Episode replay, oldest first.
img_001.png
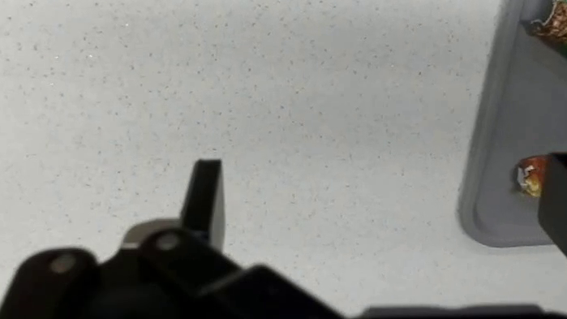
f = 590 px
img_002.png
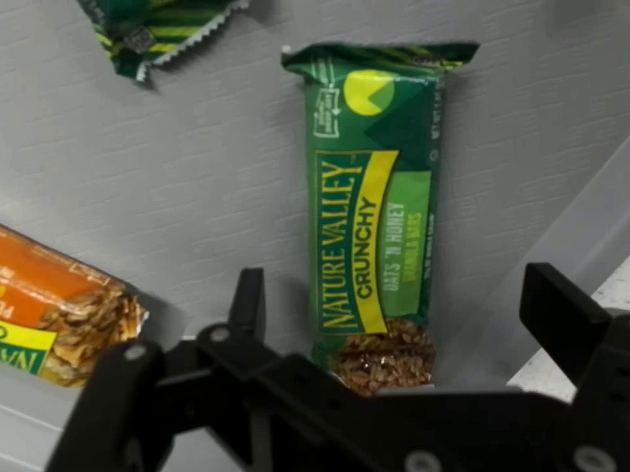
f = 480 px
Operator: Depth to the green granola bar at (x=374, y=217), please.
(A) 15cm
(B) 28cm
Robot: (A) 15cm
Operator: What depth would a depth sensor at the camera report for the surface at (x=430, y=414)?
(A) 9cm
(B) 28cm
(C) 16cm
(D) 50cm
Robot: (A) 9cm
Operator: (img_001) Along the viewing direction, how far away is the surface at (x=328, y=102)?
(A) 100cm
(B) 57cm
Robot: (B) 57cm
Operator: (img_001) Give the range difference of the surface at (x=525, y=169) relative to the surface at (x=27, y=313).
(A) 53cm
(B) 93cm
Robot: (A) 53cm
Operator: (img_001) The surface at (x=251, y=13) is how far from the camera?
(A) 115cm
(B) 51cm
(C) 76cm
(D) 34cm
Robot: (B) 51cm
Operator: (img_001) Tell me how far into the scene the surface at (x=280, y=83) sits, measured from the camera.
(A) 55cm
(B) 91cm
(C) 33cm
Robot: (A) 55cm
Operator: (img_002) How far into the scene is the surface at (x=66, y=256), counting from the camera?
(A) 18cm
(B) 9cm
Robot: (A) 18cm
